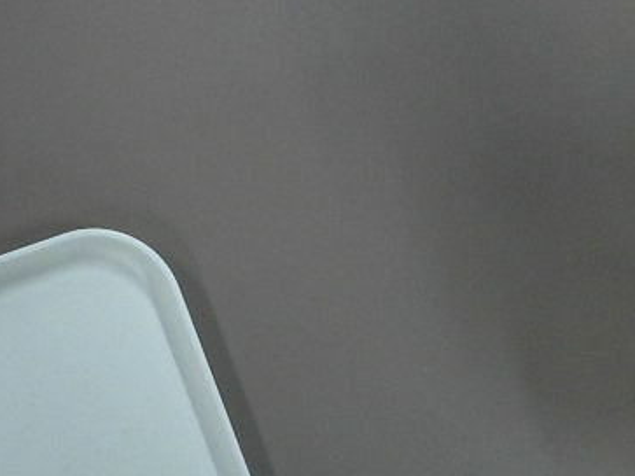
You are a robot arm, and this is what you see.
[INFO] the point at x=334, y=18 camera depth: 37.3 cm
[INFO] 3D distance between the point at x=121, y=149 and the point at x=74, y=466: 12.8 cm
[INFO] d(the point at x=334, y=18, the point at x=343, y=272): 11.5 cm
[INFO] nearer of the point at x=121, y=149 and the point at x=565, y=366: The point at x=121, y=149
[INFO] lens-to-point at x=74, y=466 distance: 30.7 cm
